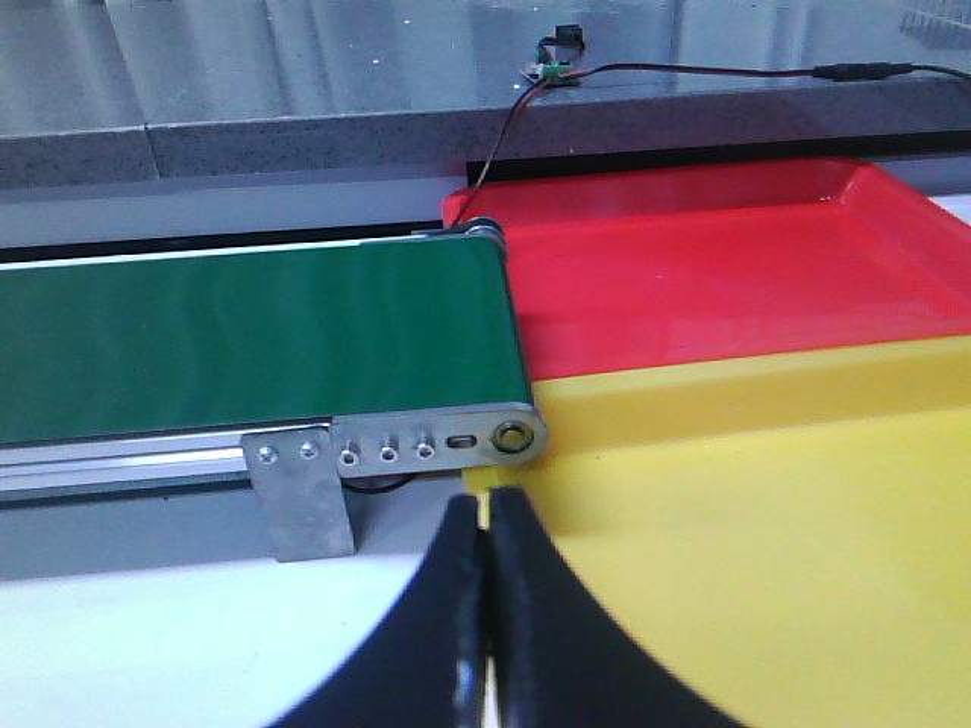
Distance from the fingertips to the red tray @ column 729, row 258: 45 centimeters.
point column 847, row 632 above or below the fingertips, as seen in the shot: Below.
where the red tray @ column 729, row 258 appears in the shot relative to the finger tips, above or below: Above.
